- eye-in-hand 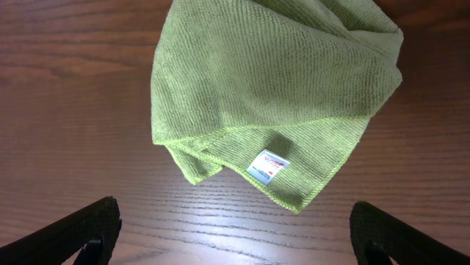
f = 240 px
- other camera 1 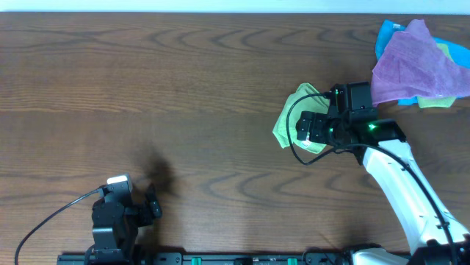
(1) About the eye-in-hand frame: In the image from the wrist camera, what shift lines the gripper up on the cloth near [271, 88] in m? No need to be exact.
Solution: right 0.02m; up 0.03m
